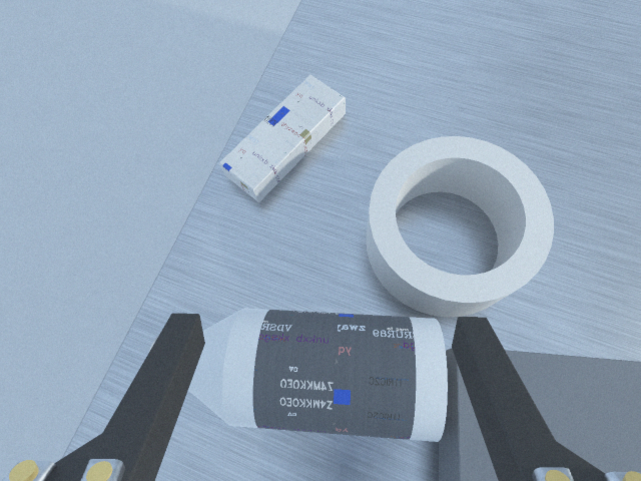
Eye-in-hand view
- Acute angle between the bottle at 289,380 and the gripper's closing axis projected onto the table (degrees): 3°
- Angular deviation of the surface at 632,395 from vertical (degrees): 90°
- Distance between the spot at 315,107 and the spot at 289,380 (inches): 7.9 inches
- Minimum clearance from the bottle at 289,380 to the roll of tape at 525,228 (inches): 0.4 inches
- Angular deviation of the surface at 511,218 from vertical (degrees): 0°
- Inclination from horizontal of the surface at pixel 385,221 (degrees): 0°
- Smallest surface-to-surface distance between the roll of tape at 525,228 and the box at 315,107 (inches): 2.7 inches
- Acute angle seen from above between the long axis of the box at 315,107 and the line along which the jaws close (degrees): 50°
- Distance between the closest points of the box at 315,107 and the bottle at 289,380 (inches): 3.4 inches
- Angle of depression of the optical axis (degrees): 70°
